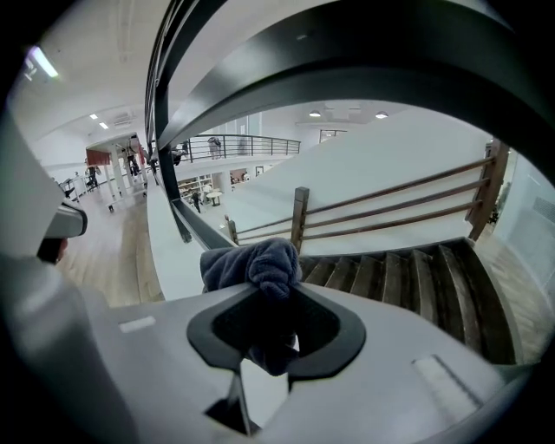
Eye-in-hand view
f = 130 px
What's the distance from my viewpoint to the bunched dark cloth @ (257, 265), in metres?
0.096 metres.

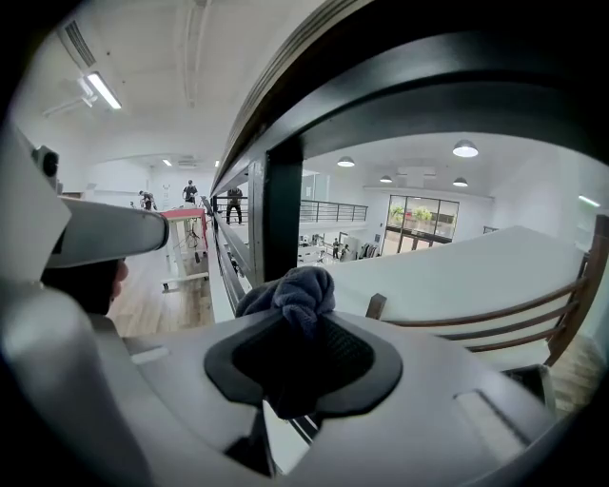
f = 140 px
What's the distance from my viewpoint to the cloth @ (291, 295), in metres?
0.098 metres.

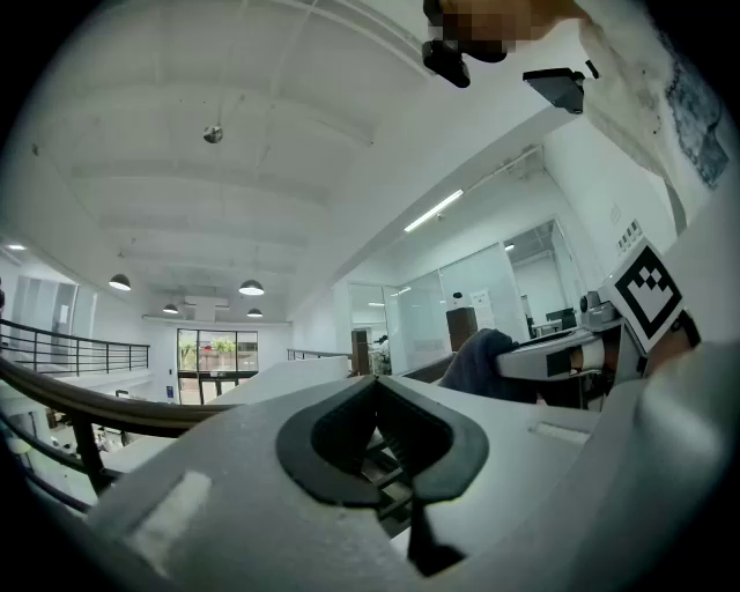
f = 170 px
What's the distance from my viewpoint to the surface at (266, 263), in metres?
4.404 metres.

